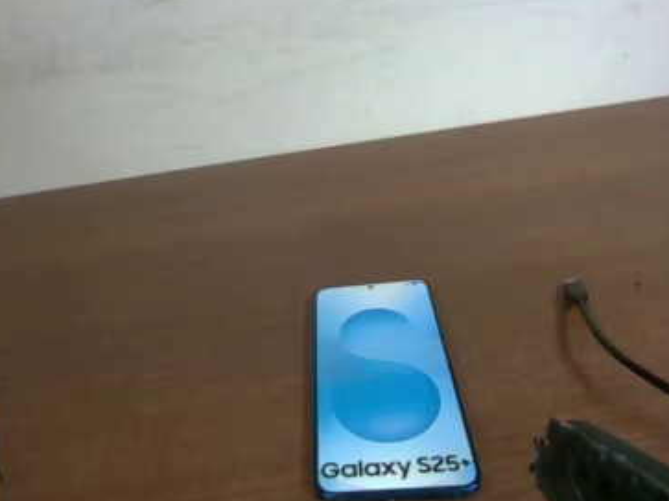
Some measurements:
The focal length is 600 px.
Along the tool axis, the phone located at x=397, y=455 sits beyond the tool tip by 13.9 cm.
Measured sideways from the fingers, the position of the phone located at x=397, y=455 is 5.7 cm right.
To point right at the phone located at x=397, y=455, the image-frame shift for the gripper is down.
